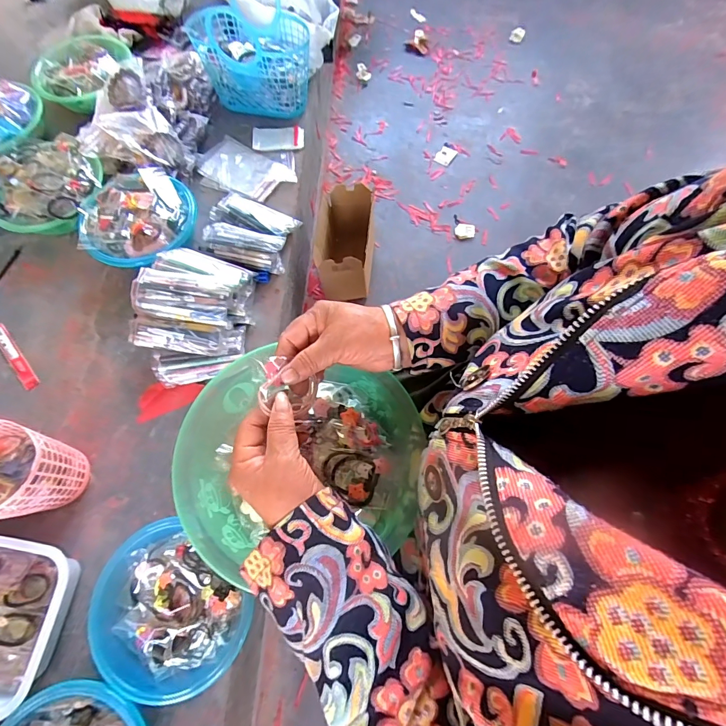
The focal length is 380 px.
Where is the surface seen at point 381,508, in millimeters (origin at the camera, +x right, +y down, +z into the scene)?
(19, 149, 388)

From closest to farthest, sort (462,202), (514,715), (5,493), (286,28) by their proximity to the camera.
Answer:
(514,715) < (5,493) < (286,28) < (462,202)

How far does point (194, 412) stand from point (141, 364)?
448 mm

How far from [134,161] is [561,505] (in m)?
1.03

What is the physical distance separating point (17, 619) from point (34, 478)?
0.698ft

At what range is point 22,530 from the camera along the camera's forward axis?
0.62 meters

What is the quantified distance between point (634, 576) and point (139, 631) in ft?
2.18

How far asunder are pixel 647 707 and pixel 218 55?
3.874 ft

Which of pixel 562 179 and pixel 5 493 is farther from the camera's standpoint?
pixel 562 179

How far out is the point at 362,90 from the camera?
129.5 cm

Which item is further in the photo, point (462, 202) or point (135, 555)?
point (462, 202)

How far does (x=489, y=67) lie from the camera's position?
129.2 cm

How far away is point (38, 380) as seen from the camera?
2.388 feet

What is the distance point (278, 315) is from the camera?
30.42 inches

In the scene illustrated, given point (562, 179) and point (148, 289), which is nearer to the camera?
point (148, 289)

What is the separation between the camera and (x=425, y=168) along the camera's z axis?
3.790 ft

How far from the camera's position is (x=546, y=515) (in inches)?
5.50

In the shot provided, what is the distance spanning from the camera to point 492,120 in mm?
1232

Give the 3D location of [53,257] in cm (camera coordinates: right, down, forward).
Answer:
(-68.0, -23.2, 83.3)

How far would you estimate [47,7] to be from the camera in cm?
119.0

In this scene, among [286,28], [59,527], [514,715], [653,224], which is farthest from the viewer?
[286,28]

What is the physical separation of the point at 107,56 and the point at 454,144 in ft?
3.21

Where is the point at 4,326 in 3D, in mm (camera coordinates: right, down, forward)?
(-735, -74, 777)
